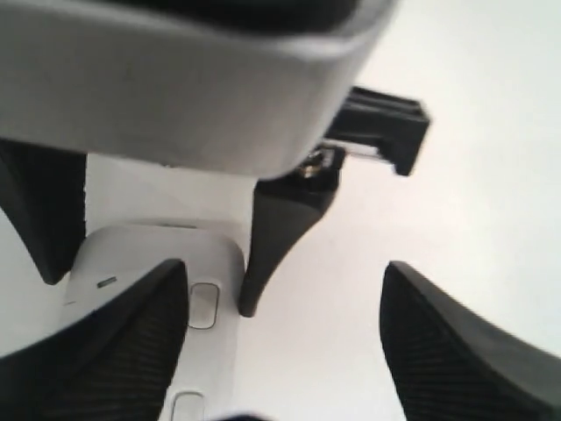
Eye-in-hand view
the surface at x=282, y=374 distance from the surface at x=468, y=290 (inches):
4.0
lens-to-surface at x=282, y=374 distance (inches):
7.7
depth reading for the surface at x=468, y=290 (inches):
8.7
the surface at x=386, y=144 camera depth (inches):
5.2
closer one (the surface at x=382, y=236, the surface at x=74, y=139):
surface at x=74, y=139
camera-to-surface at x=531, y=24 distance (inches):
11.5
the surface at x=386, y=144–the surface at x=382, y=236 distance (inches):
4.0
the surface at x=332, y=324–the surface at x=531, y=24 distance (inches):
9.5
